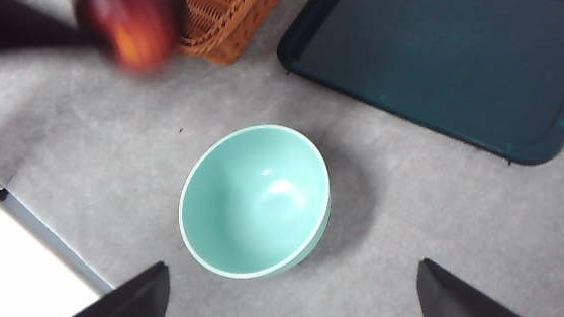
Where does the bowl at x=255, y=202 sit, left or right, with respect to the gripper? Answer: left
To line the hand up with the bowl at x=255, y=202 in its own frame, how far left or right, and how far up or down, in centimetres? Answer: 3.3 cm to the left; 9.7 cm down
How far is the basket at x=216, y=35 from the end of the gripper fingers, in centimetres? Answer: about 33.2 cm
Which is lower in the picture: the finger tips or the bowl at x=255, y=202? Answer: the finger tips
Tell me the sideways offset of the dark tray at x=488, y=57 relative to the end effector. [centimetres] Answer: 16.2 cm to the right
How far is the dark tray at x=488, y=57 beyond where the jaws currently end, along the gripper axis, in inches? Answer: about 11.1 in
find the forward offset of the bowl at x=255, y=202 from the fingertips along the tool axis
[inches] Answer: about 9.7 in
